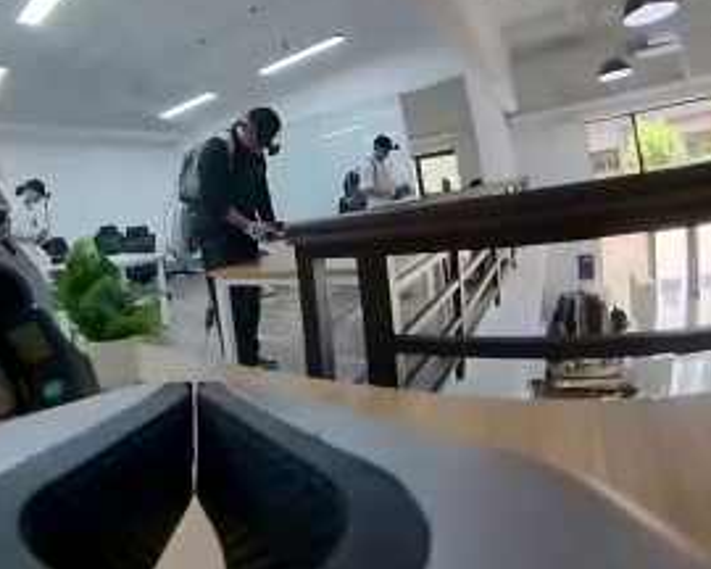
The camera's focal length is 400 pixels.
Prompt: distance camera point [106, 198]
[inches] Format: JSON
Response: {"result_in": 214.4}

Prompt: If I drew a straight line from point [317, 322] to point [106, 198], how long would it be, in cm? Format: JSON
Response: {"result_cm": 614.3}

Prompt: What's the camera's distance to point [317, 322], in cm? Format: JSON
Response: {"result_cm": 86.4}

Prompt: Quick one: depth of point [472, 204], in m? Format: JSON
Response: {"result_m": 0.687}

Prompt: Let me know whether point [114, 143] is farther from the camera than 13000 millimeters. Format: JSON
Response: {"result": false}

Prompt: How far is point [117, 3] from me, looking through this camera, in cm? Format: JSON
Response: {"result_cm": 319.4}

